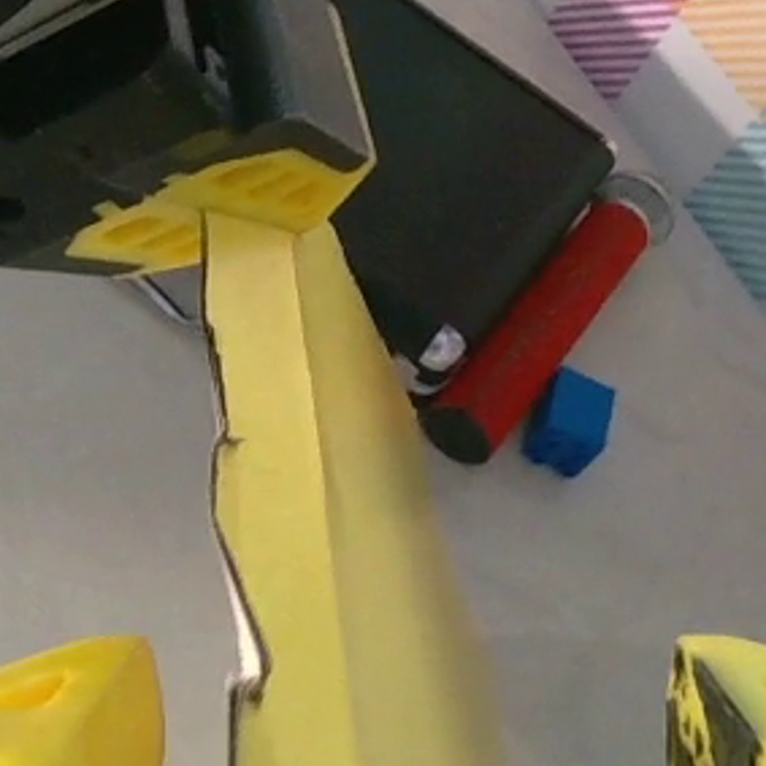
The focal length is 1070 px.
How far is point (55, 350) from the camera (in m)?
0.482
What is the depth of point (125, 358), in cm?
49.2
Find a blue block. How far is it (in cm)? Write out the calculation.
Location: (569, 423)
Edge pixels: (550, 466), (594, 379)
Size in pixels = sqrt((594 - 550)^2 + (466 - 379)^2) = 97 px
True size: about 4.9 cm
Distance = focal length * true size / size in pixels = 1070 * 4.9 / 97 = 54.1 cm
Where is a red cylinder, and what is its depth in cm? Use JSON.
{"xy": [499, 385], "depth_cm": 50.6}
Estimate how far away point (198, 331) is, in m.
0.514
